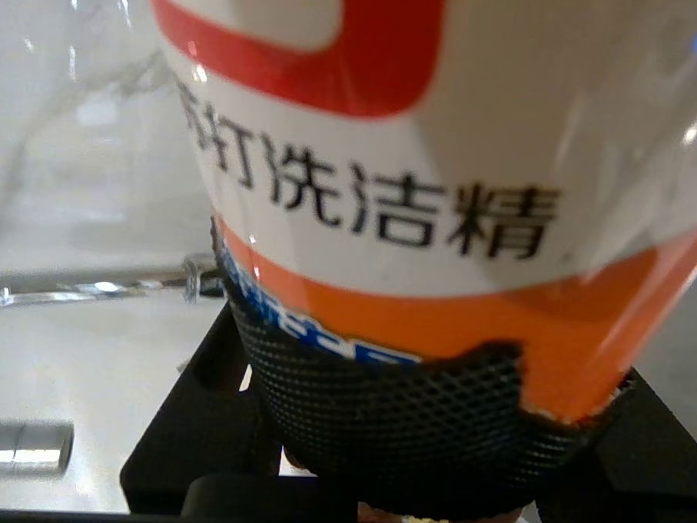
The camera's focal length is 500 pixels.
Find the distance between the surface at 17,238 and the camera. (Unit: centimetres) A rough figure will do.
39 cm
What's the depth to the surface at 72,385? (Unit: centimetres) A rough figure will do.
46 cm
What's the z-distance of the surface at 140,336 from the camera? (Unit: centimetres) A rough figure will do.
47 cm
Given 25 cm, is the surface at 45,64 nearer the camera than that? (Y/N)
N
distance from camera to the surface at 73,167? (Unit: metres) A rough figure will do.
0.39 m
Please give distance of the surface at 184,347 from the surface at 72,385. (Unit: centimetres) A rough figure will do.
10 cm
